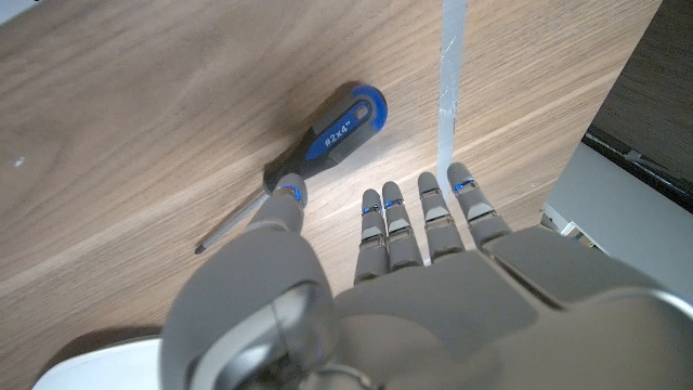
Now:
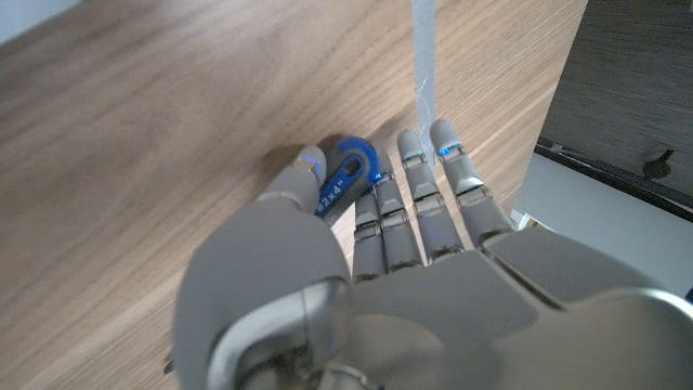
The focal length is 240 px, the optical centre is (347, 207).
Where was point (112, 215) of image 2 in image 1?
[170, 113]
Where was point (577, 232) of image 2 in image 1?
[628, 253]
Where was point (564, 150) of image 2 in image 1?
[643, 160]
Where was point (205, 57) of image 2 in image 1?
out of view
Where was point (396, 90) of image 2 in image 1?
[420, 47]
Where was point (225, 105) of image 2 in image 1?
[260, 37]
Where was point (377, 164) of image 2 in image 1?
[385, 114]
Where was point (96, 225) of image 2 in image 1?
[159, 119]
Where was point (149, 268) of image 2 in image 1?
[193, 164]
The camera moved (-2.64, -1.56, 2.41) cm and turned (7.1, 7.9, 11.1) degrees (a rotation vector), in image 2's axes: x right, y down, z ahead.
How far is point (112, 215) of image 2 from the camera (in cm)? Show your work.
In image 1: (170, 113)
Lens distortion: small, but non-square pixels can throw off triangulation
Depth ≈ 11.7 cm
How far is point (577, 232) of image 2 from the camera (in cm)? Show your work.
In image 1: (628, 253)
Lens distortion: small
Corrected for the turn = (628, 253) rotated by (-7.1, -7.9, -11.1) degrees = (569, 230)
Parallax in x = 569 - 577 = -8 px, too small to triangulate
Depth ≈ 140.9 cm
